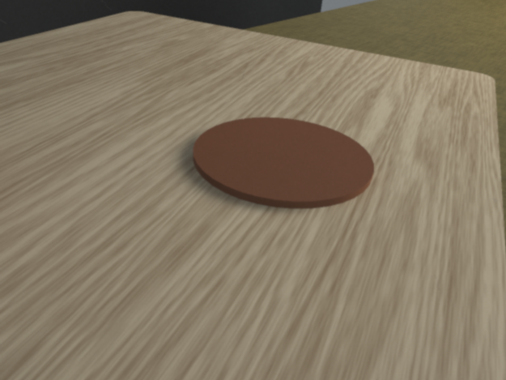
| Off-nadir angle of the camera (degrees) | 59 |
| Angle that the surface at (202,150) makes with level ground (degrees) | 0 |
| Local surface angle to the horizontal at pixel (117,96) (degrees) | 0 |
